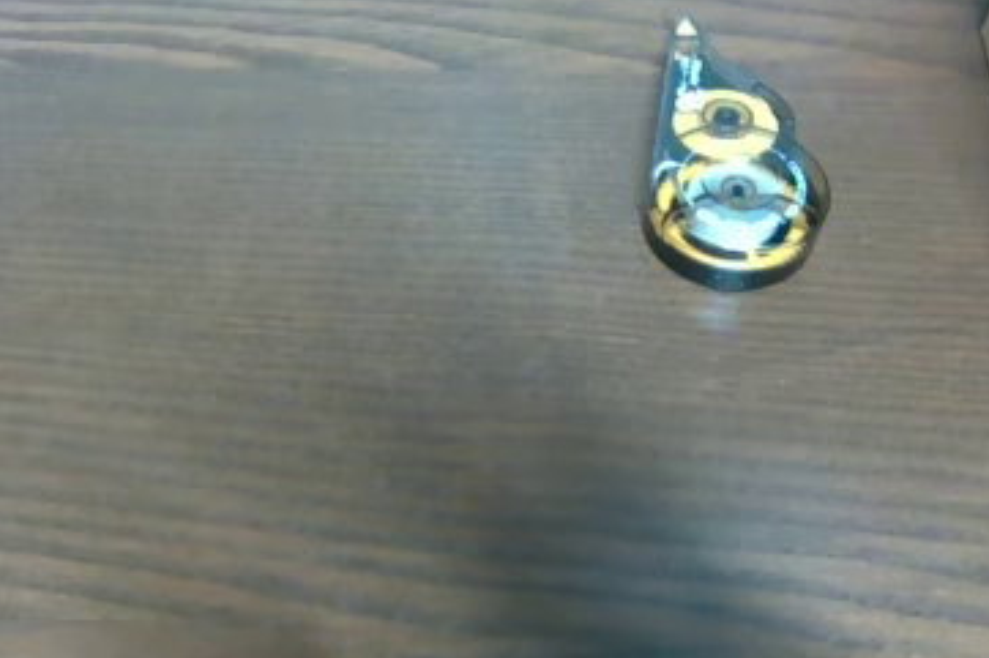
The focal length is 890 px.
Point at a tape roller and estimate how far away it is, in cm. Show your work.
Location: (736, 206)
Edges: (653, 145), (820, 172)
Span in pixels = sqrt((820 - 653)^2 + (172 - 145)^2) = 169 px
True span: about 4.5 cm
Distance from the camera = focal length * true span / span in pixels = 890 * 4.5 / 169 = 23.7 cm
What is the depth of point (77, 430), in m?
0.213
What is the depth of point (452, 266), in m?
0.236
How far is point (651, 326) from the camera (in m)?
0.225
